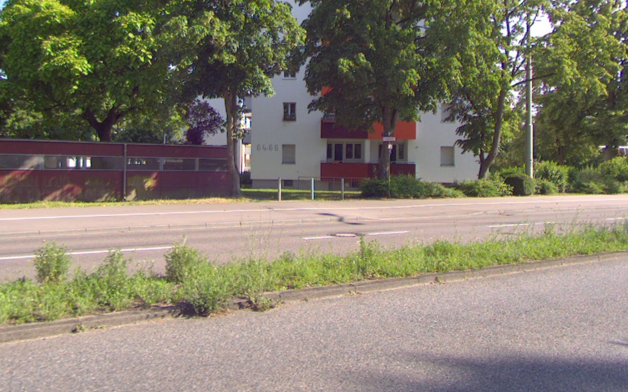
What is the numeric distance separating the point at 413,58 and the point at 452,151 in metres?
13.6

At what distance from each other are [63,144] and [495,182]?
20911mm

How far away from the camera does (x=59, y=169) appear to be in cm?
1867

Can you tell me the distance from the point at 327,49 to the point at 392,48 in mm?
2684

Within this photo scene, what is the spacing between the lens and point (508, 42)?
26.3 m

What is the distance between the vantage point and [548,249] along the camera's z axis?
894cm

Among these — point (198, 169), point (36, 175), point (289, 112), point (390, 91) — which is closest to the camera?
point (36, 175)

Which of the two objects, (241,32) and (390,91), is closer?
(241,32)

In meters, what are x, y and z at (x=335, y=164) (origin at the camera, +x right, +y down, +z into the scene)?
(1.29, -1.94, 34.81)

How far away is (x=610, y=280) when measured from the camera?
24.5 feet

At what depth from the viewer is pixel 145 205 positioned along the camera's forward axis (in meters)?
15.4

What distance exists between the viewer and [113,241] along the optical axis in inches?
357

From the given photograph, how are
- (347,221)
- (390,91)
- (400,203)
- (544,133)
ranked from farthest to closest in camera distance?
(544,133) > (390,91) > (400,203) > (347,221)

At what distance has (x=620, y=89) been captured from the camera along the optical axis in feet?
147

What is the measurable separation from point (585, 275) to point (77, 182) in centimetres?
1691

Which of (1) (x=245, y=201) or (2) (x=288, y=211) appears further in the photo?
(1) (x=245, y=201)

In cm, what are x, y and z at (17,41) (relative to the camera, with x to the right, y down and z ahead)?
(-1459, -728, 2436)

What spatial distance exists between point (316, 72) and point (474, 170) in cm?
1101

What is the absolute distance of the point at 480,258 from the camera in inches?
312

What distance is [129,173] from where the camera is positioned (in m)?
20.3

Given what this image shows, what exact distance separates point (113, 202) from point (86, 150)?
4.90 metres

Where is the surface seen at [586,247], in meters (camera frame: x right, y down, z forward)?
(4.37, 0.77, 9.52)

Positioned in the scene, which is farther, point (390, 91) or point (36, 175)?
point (390, 91)
